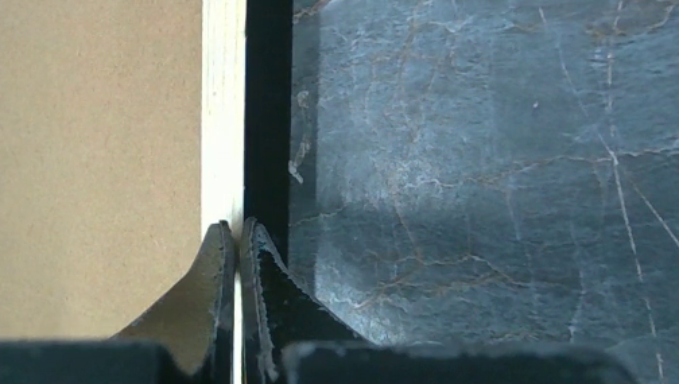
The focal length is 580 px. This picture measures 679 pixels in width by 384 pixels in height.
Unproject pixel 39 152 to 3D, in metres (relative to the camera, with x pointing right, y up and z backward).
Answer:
(-0.115, 0.015, -0.208)

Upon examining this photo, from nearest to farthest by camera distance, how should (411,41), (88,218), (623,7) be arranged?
(623,7) < (411,41) < (88,218)

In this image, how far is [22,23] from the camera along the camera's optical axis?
0.208 metres

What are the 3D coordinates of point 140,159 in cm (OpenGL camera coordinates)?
(-6.4, 1.0, -18.1)

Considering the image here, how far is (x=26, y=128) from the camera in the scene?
21.2 cm

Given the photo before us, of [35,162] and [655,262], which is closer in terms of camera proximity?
[655,262]

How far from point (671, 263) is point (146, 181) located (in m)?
0.139

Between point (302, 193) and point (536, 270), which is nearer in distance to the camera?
point (536, 270)

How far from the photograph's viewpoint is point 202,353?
0.070 meters

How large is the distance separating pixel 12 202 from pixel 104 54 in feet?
0.270

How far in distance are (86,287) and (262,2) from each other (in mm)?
122

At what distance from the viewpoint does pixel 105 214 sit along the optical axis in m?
0.192

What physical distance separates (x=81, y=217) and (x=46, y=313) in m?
0.047

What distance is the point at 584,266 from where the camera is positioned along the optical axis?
0.426ft

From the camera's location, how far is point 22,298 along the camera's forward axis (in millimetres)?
223

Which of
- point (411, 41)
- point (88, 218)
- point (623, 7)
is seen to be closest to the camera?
point (623, 7)

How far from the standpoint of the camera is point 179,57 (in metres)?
0.169

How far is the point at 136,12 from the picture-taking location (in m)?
0.176

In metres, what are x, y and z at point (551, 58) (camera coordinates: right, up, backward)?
(0.044, 0.028, -0.129)

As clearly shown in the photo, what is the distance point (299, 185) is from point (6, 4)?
151mm

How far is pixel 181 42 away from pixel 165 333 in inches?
4.47

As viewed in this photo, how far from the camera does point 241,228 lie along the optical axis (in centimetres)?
14.4

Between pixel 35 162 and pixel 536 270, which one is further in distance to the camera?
pixel 35 162
